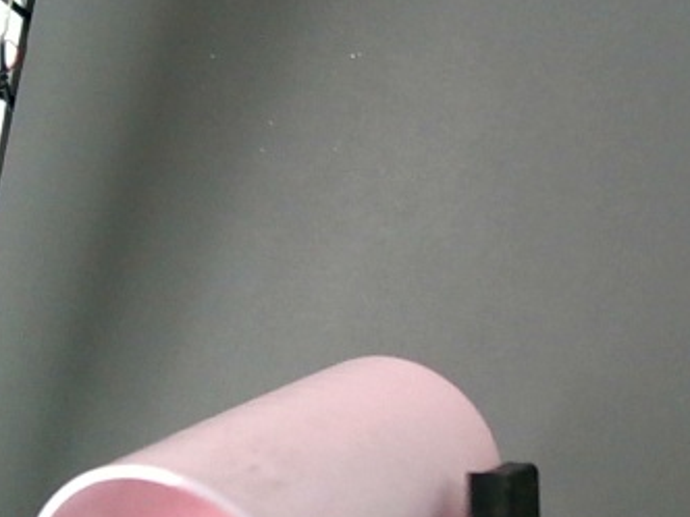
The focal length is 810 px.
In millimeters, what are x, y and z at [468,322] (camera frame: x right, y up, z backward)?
(90, -47, -580)

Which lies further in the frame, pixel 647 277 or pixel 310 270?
pixel 310 270

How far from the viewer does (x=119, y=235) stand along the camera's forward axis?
667mm

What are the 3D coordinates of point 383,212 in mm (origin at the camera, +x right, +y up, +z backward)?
(28, 33, -576)

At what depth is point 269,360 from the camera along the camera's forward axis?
0.66m

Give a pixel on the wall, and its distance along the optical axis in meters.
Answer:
(651, 162), 0.496 meters

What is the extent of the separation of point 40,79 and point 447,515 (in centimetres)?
58.6

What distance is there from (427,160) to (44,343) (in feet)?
1.28

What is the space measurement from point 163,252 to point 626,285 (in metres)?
0.36

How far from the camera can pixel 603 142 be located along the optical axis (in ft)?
1.65

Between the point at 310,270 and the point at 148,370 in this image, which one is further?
the point at 148,370

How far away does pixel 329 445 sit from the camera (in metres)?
0.14

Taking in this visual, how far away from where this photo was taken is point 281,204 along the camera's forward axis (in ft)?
1.98

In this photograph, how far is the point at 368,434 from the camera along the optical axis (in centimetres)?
14.9

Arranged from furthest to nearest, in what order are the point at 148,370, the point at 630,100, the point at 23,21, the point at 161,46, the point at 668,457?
the point at 148,370, the point at 23,21, the point at 161,46, the point at 668,457, the point at 630,100

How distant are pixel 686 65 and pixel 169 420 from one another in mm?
505

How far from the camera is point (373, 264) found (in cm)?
59.3

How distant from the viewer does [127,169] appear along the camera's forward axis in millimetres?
644
